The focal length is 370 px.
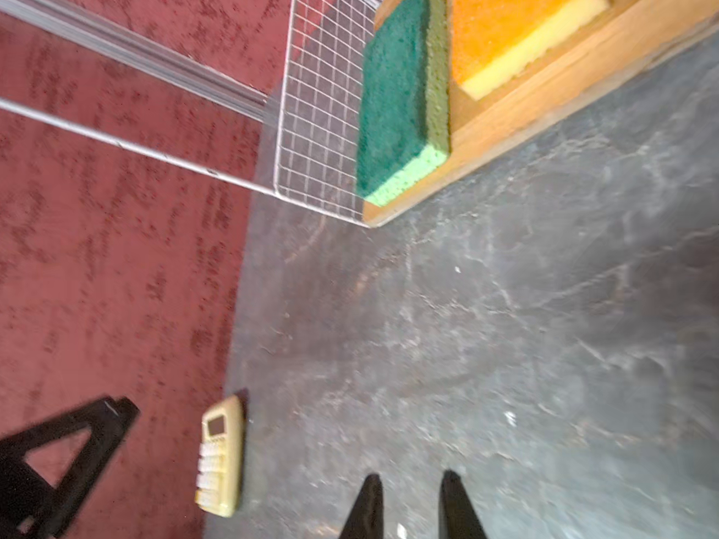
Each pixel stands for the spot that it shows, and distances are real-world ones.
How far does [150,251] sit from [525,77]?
2.099 feet

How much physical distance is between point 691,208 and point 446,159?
12.0cm

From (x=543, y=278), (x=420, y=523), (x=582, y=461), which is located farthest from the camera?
(x=420, y=523)

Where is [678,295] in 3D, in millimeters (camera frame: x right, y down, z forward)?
(106, 8, 110)

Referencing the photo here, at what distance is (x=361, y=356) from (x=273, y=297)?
22.4cm

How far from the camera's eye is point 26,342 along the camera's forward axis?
567 millimetres

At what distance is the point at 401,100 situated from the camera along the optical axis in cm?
22.8

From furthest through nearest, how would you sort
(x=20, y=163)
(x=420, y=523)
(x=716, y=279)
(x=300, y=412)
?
1. (x=20, y=163)
2. (x=300, y=412)
3. (x=420, y=523)
4. (x=716, y=279)

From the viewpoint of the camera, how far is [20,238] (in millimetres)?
581

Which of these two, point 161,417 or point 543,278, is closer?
point 543,278

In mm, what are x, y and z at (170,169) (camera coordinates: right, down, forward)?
(-314, -157, 685)

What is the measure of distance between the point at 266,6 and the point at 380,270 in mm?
446

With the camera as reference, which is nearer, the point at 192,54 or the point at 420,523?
the point at 420,523

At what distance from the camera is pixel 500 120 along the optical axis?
6.86 inches

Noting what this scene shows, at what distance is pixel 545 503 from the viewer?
13.7cm

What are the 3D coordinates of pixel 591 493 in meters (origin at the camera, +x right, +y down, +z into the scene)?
(0.086, 0.077, 0.123)

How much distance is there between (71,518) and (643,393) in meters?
0.27

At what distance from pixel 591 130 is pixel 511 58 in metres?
0.05

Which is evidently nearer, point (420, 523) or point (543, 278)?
point (543, 278)

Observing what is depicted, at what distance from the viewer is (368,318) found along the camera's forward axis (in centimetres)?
27.7

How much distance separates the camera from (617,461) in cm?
11.8

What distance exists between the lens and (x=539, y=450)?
0.14 meters

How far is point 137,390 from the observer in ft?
2.02
